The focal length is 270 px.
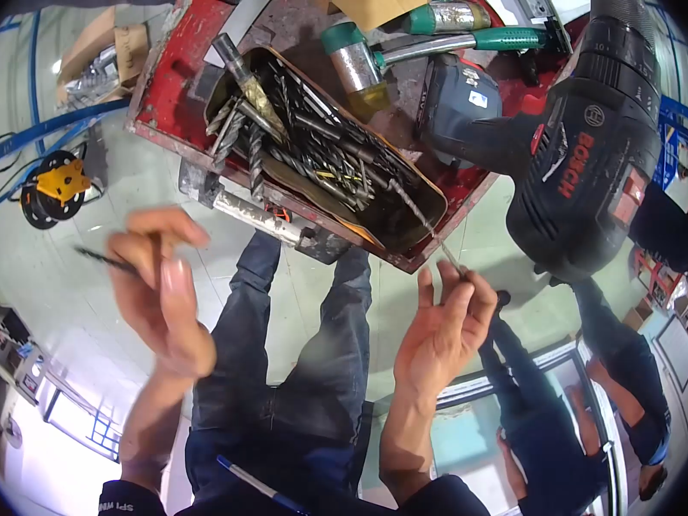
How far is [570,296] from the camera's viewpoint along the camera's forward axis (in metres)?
1.42

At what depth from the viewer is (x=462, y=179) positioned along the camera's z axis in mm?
279

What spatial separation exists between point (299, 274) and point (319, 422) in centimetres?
81.2

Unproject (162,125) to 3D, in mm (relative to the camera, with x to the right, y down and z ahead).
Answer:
(-200, -146, 213)

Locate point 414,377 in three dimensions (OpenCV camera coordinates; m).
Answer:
(0.068, 0.114, 0.228)

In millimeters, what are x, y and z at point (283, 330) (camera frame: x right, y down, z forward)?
(-300, 366, 1267)

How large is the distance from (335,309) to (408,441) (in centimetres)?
37.6

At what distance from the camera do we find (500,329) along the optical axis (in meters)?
1.26

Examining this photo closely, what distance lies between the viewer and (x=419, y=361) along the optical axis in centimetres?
22.6

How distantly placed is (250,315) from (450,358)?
1.540ft

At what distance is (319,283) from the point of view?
46.91 inches

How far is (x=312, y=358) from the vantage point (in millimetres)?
516

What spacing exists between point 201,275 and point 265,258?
57.6 centimetres

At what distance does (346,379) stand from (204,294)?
956mm

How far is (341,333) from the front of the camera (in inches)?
22.13

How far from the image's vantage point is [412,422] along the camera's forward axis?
0.26 m

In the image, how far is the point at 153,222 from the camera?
0.416ft
